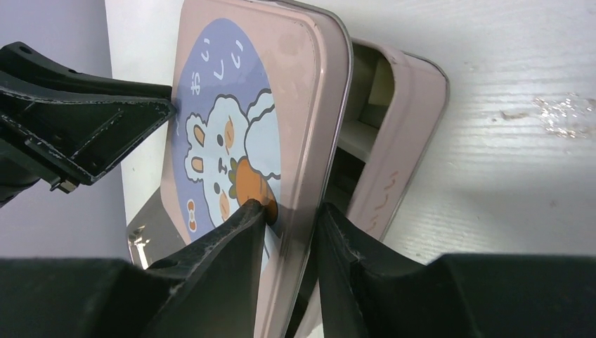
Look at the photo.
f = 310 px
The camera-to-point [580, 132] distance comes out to 0.12m.
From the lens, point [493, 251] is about 0.15m away.
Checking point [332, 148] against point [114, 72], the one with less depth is point [332, 148].
